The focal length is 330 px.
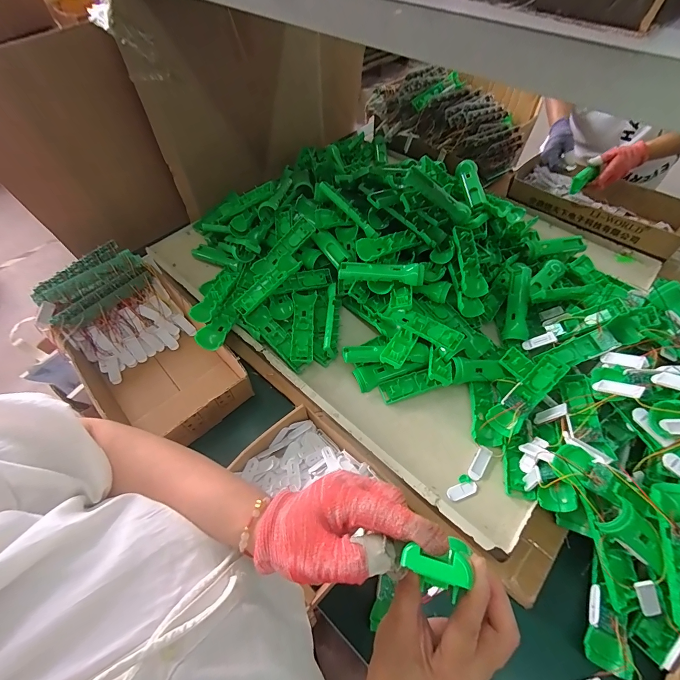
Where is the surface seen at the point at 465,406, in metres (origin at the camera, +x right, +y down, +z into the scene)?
(0.220, 0.116, 0.579)

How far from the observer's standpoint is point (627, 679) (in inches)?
15.50

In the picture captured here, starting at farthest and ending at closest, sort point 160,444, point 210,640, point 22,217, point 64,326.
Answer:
point 22,217
point 64,326
point 160,444
point 210,640

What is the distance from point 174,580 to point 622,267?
0.96m

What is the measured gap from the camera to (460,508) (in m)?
0.50

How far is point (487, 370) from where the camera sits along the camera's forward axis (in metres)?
0.58

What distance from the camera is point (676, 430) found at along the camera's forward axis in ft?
1.37

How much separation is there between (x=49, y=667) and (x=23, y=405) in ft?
0.53

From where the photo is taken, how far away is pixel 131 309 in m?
0.63

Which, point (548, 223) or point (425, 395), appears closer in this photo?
point (425, 395)

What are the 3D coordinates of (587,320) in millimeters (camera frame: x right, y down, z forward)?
(427, -34, 571)

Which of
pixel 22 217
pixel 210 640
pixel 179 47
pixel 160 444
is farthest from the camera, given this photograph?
pixel 22 217

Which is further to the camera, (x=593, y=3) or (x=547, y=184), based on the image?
(x=547, y=184)

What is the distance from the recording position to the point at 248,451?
1.676 feet

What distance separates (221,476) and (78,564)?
10.6 centimetres

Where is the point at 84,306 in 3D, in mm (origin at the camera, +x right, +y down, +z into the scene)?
(-440, -57, 569)

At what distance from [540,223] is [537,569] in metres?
0.72

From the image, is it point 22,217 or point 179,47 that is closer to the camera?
point 179,47

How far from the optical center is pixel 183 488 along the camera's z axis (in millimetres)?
268

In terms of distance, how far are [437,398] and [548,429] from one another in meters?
0.17

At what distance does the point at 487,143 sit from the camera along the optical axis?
0.81 metres

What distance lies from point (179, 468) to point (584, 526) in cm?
54.5

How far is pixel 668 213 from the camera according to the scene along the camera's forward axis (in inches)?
30.37
